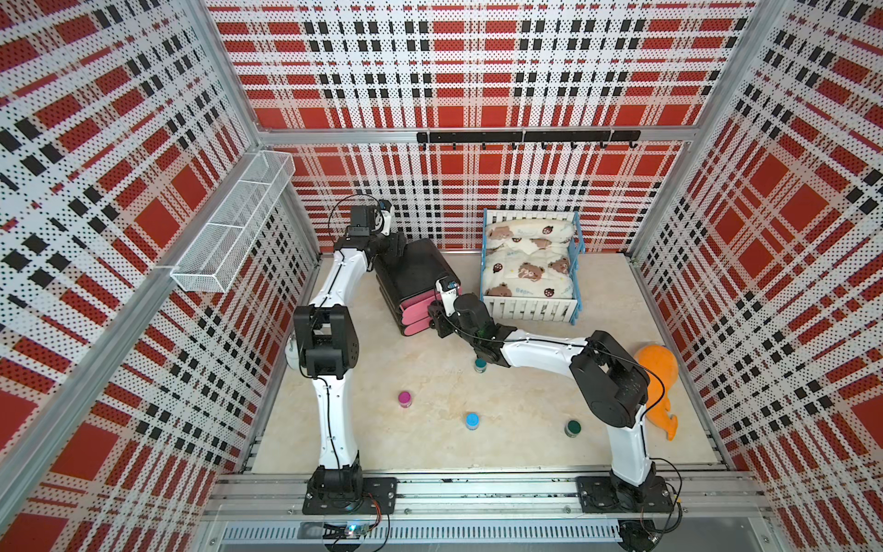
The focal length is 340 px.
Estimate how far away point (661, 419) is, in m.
0.830
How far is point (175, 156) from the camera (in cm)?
67.3
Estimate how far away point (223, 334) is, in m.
0.804
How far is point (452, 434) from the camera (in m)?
0.840
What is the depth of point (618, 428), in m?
0.528
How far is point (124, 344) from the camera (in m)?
0.542
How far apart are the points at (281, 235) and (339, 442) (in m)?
0.710
